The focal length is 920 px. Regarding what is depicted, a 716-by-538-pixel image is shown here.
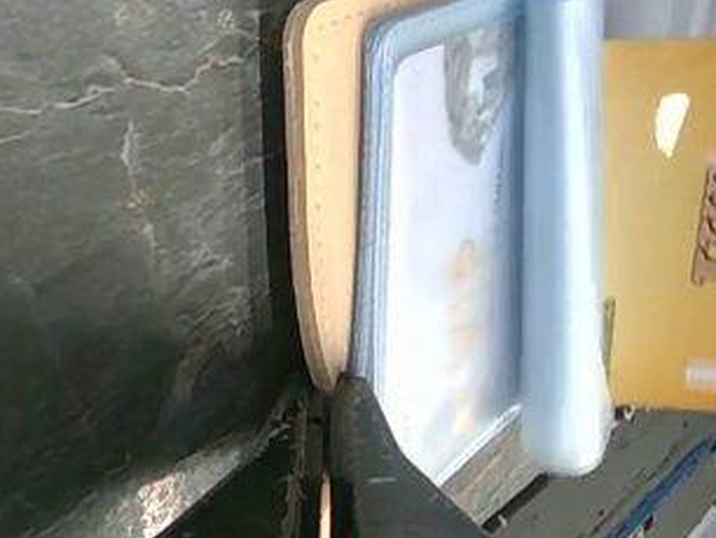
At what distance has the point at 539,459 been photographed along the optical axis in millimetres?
194

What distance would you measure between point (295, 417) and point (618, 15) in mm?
105

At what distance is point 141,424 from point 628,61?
10.4cm

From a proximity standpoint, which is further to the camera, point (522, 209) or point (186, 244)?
point (522, 209)

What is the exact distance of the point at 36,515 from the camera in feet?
0.382

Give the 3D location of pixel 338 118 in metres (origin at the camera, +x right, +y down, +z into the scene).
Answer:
(-0.003, -0.021, 0.127)

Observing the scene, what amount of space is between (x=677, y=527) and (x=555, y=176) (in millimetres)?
273

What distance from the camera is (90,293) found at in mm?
112

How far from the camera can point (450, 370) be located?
16.9cm

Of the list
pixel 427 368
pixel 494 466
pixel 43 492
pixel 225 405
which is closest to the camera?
pixel 43 492

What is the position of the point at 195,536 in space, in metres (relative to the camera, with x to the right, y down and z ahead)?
(-0.015, 0.025, 0.085)

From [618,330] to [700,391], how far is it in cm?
2.3

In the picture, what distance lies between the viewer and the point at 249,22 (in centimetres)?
11.7

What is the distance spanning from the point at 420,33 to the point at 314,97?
2.1 centimetres

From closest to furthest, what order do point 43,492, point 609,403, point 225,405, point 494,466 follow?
point 43,492, point 225,405, point 609,403, point 494,466

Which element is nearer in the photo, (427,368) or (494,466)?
(427,368)

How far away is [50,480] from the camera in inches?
4.58

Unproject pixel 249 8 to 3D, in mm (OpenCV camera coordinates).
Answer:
(-14, -33, 117)

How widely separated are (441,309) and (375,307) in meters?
0.019

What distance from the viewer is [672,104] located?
0.165 m

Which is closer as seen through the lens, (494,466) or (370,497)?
(370,497)

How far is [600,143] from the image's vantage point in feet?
0.542

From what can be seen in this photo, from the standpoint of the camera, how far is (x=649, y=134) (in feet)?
0.551
